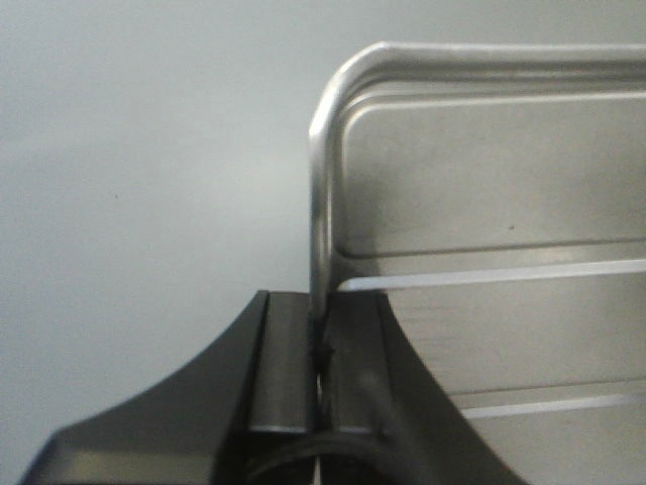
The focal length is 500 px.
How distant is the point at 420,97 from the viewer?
0.116 metres

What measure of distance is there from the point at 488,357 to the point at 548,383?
0.025m

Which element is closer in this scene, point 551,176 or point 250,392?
point 250,392

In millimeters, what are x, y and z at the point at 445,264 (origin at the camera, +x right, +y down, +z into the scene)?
(37, 12, 137)

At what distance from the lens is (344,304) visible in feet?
0.356

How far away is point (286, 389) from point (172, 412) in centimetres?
2.2

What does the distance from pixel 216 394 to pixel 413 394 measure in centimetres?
3.1

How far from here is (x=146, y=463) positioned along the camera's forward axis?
0.057 metres

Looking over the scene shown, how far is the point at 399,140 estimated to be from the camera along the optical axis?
0.119m

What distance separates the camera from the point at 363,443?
7.5 cm

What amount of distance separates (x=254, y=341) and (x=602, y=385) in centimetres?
12.9

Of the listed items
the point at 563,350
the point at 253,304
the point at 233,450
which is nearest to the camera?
the point at 233,450

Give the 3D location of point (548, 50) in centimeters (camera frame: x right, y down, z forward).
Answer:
(5.6, -4.0, 11.9)

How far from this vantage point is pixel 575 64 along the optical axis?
11.6 cm

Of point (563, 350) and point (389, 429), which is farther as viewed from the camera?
point (563, 350)

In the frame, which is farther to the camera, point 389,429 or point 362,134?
point 362,134

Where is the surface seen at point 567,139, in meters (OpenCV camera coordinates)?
(0.065, -0.020, 0.127)

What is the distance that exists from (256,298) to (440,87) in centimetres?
6.5

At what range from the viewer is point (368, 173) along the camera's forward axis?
12.1 centimetres

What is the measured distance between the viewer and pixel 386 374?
85mm

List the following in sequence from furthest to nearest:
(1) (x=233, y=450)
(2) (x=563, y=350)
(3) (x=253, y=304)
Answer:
(2) (x=563, y=350) → (3) (x=253, y=304) → (1) (x=233, y=450)

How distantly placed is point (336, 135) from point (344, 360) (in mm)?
51

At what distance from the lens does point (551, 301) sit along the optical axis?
0.149 metres
